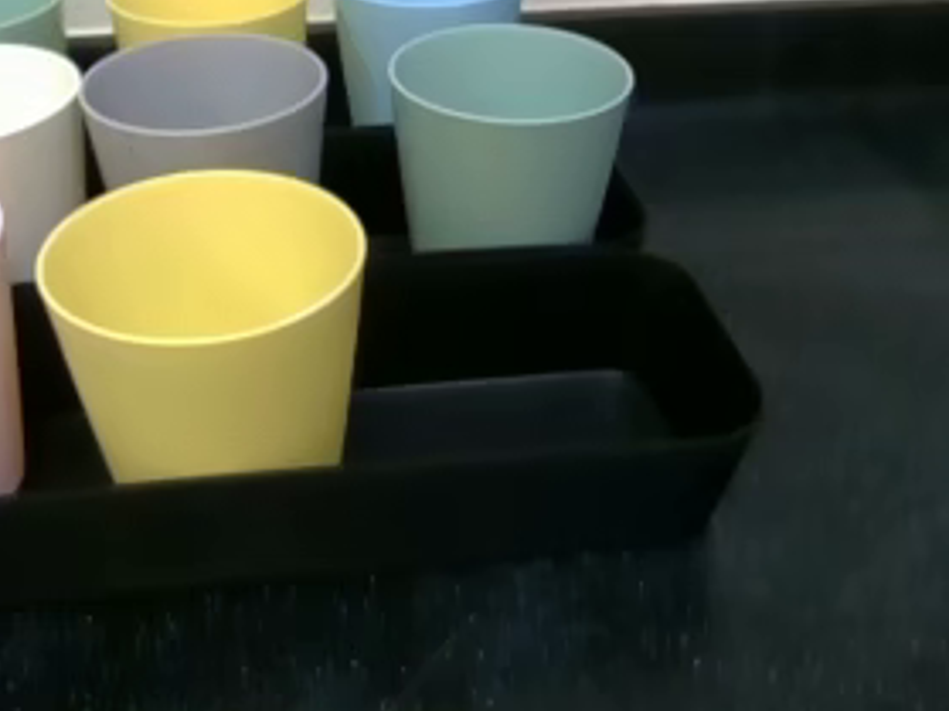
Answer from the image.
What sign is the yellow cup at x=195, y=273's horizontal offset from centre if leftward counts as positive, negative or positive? positive
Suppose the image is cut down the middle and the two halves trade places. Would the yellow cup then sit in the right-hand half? yes
